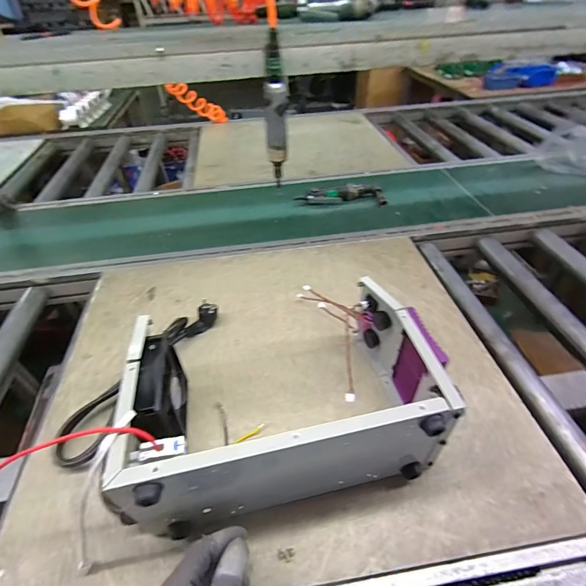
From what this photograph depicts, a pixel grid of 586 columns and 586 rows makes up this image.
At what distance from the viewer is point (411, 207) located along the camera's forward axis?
95.9 cm

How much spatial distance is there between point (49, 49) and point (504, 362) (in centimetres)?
92.4

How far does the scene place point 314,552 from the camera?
39.2 centimetres

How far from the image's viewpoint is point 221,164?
1186 mm

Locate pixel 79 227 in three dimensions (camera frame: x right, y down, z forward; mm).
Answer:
(-628, -194, 1036)

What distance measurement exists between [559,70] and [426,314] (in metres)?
1.999

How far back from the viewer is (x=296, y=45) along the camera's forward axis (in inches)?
23.06

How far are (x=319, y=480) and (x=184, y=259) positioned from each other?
0.562m

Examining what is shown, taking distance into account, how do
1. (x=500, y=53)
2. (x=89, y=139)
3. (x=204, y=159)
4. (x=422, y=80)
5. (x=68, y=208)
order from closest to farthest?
1. (x=500, y=53)
2. (x=68, y=208)
3. (x=204, y=159)
4. (x=89, y=139)
5. (x=422, y=80)

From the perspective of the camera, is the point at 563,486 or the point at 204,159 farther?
the point at 204,159

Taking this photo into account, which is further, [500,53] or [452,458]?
[500,53]

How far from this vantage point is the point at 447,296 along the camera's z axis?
686 millimetres

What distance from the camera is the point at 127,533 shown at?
0.415 meters

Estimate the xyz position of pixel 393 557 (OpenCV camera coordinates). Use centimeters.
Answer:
(11.0, 29.1, 38.8)

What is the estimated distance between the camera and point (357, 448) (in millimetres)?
447

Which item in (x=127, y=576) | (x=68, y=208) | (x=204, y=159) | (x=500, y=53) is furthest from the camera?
(x=204, y=159)

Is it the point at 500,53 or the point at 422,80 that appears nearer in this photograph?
the point at 500,53

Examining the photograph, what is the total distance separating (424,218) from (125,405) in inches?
31.56

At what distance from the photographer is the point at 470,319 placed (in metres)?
0.677

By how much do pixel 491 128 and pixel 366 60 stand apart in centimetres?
128.8

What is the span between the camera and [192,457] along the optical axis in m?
0.328

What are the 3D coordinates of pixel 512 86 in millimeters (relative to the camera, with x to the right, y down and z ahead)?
(1146, -1078, 1836)

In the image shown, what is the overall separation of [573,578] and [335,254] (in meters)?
0.608
